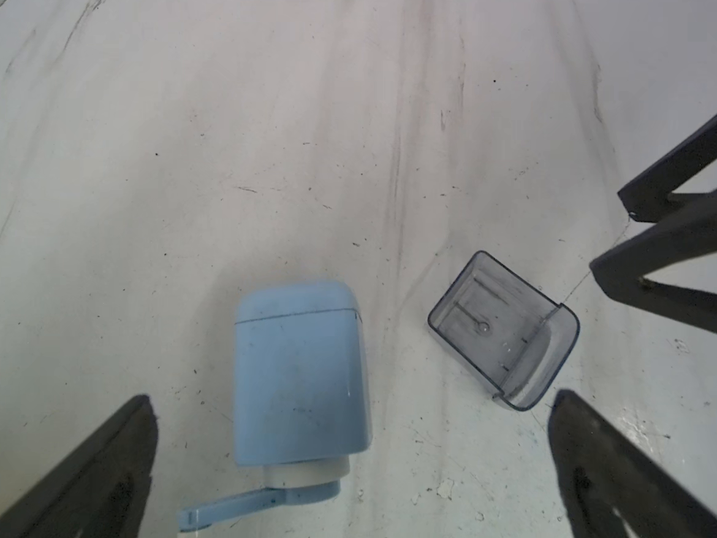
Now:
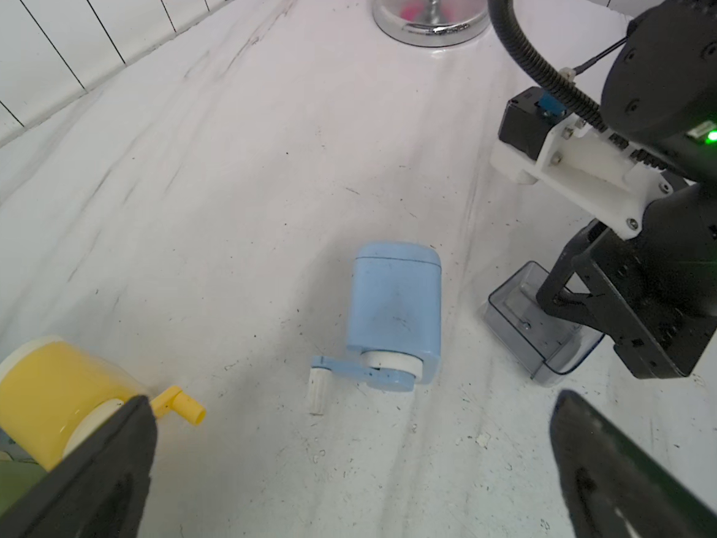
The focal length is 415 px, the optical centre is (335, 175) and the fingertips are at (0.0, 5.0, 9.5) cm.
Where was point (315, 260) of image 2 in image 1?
[209, 296]
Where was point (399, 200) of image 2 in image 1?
[307, 190]
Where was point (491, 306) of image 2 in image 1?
[435, 318]
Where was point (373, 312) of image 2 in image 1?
[264, 407]
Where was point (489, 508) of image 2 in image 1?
out of view
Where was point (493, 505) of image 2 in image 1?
out of view
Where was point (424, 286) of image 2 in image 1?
[333, 349]
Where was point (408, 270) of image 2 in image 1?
[308, 328]
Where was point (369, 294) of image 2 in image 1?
[257, 380]
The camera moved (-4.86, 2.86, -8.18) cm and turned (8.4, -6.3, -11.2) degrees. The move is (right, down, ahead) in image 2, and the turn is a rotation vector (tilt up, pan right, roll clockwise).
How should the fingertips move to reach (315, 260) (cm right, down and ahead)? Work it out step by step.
Match in image 1: (209, 296)
Lens distortion: small
With the camera's turn undone = (209, 296) rotated by (-8.4, 6.3, 11.2) degrees = (225, 337)
Shift in x = 225 − 315 = -90 px
Pixels from centre = 225 − 335 = -110 px
Depth = (focal length × move right − pixels from centre × move ahead) / shift = (415 × (-4.86) − (-110) × (-8.18)) / (-90) = (-2016.9 − 899.8) / (-90) = -2916.7 / (-90) = 32.4 cm
Right of the camera ≈ -1.6 cm
Down from the camera ≈ 6.2 cm
From the fingertips = (right, down, depth) − fingertips = (-1.6, 6.2, 32.4) − (0.0, 5.0, 9.5) = (-1.6, 1.2, 22.9) cm
Between the fingers? no
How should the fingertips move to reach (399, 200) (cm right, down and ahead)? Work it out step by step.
Match in image 1: (307, 190)
Lens distortion: small
With the camera's turn undone = (307, 190) rotated by (-8.4, 6.3, 11.2) degrees = (344, 250)
Shift in x = 344 − 399 = -55 px
Pixels from centre = 344 − 335 = 9 px
Depth = (focal length × move right − pixels from centre × move ahead) / shift = (415 × (-4.86) − 9 × (-8.18)) / (-55) = (-2016.9 − (-73.62)) / (-55) = -1943.28 / (-55) = 35.3 cm
Right of the camera ≈ 5.5 cm
Down from the camera ≈ 1.9 cm
From the fingertips = (right, down, depth) − fingertips = (5.5, 1.9, 35.3) − (0.0, 5.0, 9.5) = (5.5, -3.1, 25.8) cm
Between the fingers? no
